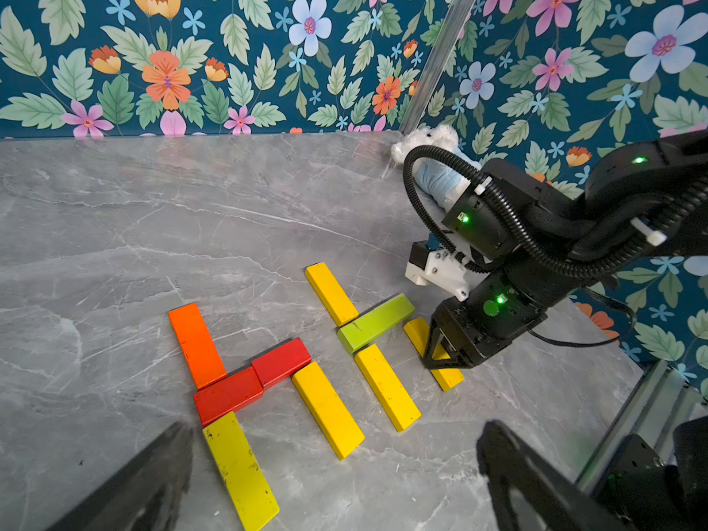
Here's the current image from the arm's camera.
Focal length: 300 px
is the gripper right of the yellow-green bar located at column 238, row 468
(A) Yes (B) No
A
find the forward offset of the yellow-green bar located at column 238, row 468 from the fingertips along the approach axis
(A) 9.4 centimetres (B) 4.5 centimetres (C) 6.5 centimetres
A
